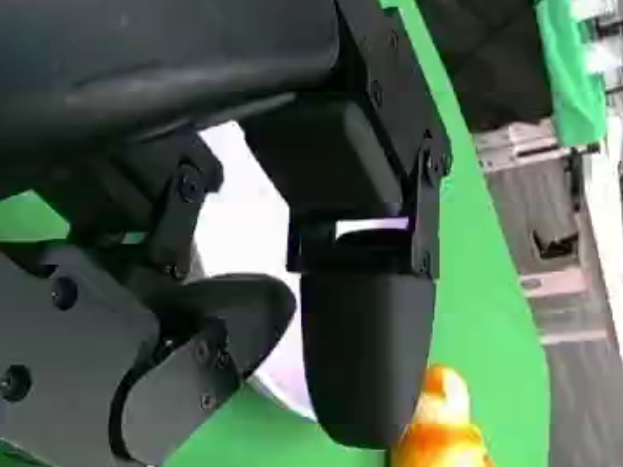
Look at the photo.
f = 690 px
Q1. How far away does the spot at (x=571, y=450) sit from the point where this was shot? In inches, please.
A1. Around 172.9 inches.

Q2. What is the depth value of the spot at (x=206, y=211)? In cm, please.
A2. 25.8 centimetres, roughly.

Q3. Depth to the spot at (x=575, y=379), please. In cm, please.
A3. I'd say 443.8 centimetres.

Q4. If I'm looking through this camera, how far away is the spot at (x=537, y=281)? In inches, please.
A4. Looks like 55.0 inches.

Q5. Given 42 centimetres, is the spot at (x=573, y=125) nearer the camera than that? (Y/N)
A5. N

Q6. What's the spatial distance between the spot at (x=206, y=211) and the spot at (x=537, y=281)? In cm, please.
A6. approx 125.3 centimetres

